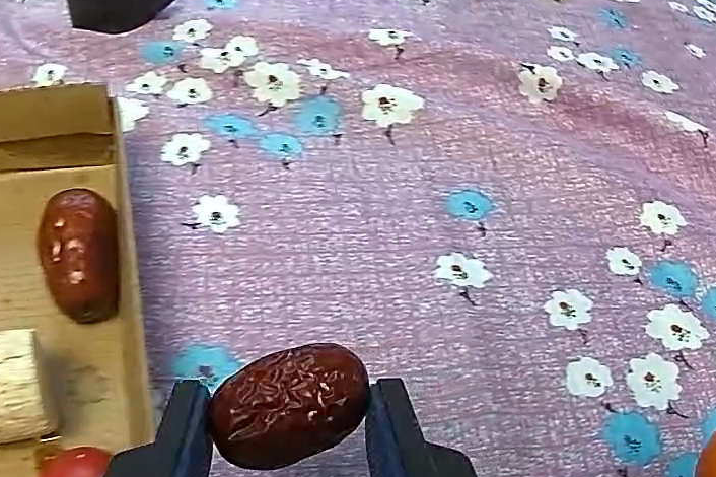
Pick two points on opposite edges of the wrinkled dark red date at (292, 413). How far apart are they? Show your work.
True size ~ 2.2 cm
Edges: (269, 353), (310, 457)
Size in the image = sqrt((310 - 269)**2 + (457 - 353)**2) = 112 px
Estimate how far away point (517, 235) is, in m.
0.243
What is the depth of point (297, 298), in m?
0.221
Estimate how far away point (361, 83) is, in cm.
28.7
